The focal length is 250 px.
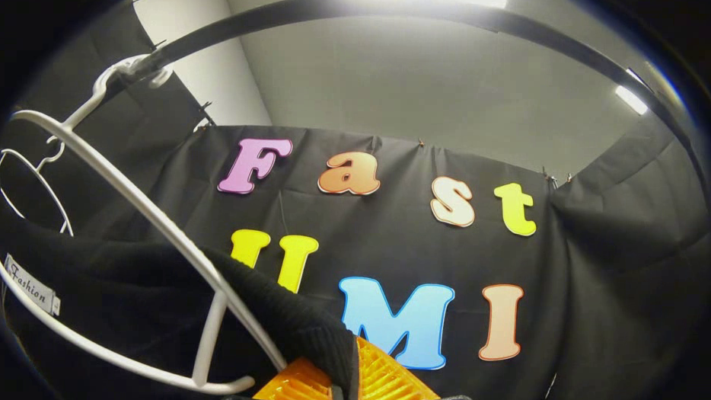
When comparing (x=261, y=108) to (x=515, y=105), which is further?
(x=261, y=108)

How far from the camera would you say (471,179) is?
0.910 metres

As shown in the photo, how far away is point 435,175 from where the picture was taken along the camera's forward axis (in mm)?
905

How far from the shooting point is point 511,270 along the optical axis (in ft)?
2.156

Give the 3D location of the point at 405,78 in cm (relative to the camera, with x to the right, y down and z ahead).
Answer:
(40.8, -115.0, 176.7)

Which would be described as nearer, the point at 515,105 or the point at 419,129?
the point at 515,105

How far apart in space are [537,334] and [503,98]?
1939mm

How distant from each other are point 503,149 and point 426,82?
1.048 m

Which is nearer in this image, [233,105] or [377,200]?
[377,200]

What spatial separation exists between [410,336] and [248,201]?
0.714 m

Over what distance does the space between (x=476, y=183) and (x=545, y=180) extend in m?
0.480

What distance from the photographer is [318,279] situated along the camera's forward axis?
637 millimetres

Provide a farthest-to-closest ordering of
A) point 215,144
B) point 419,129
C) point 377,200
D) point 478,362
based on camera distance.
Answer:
1. point 419,129
2. point 215,144
3. point 377,200
4. point 478,362

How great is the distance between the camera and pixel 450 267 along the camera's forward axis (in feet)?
2.175

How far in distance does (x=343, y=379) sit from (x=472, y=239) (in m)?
0.755

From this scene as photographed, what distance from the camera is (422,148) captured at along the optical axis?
3.352ft

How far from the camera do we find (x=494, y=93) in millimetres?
1612

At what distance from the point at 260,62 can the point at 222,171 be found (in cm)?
164.3

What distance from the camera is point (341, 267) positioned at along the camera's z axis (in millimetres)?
661

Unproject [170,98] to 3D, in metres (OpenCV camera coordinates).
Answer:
(-0.866, -0.599, 0.832)

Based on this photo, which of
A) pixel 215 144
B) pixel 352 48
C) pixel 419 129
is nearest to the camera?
pixel 215 144

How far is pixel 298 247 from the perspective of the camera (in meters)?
0.693

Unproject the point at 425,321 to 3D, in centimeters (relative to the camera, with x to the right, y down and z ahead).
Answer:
(19.7, 36.5, 56.9)
